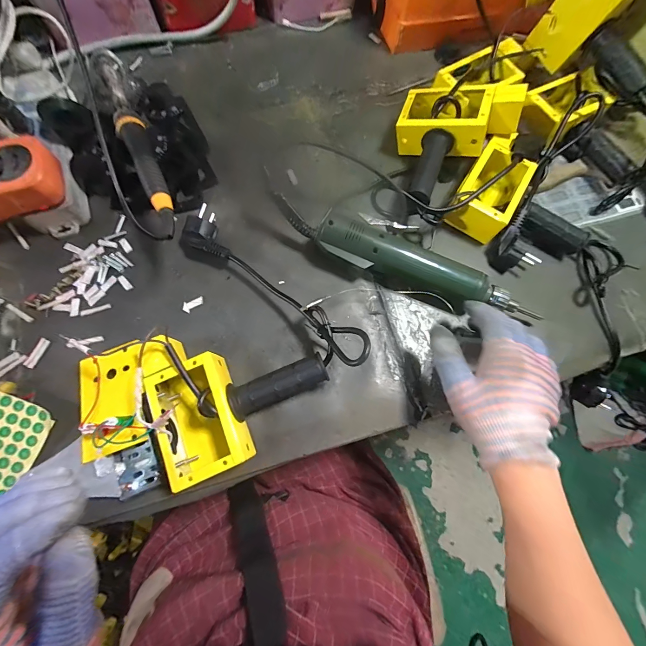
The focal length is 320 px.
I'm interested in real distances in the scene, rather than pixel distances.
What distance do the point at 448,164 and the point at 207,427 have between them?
1.363 ft

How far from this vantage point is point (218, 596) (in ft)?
0.95

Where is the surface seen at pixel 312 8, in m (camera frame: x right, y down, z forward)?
(-0.016, -0.459, 0.461)

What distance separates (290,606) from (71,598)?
7.59 inches

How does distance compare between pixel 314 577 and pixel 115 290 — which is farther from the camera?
pixel 115 290

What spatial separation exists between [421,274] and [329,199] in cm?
15.1

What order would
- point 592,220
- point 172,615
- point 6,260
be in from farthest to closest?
point 592,220 → point 6,260 → point 172,615

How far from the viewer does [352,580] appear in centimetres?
30.2

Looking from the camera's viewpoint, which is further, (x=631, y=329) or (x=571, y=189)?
(x=571, y=189)

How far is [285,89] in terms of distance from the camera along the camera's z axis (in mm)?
425

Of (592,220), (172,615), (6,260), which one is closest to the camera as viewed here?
(172,615)

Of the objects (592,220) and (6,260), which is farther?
(592,220)

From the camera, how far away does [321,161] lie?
402 mm

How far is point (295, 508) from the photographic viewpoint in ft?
1.21

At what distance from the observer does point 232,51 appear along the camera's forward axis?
44.7cm

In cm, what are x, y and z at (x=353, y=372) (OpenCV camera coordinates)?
(3.2, 5.2, 32.7)

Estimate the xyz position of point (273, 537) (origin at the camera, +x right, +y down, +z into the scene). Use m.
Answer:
(-0.054, 0.237, 0.348)

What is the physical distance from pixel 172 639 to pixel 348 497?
0.710 ft

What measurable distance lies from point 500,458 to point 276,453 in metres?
0.19

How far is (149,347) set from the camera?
0.927ft

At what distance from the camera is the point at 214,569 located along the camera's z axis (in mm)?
342

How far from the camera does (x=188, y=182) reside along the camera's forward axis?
0.37 meters

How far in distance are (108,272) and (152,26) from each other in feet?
1.17
